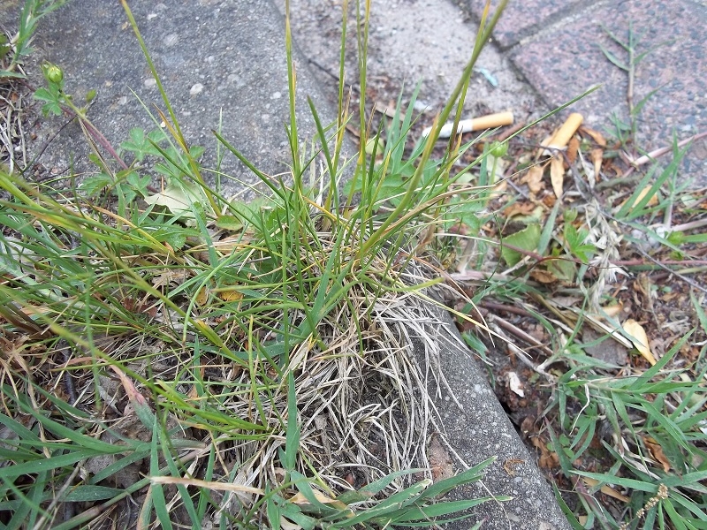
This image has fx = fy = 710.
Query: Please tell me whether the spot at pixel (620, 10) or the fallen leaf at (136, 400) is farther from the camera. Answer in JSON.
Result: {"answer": "spot at pixel (620, 10)"}
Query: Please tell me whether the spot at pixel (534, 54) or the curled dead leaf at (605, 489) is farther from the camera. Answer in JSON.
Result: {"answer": "spot at pixel (534, 54)"}
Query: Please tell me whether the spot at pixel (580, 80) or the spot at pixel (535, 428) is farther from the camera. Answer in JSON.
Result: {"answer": "spot at pixel (580, 80)"}
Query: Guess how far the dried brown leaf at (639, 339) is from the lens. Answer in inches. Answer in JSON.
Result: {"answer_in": 14.1}
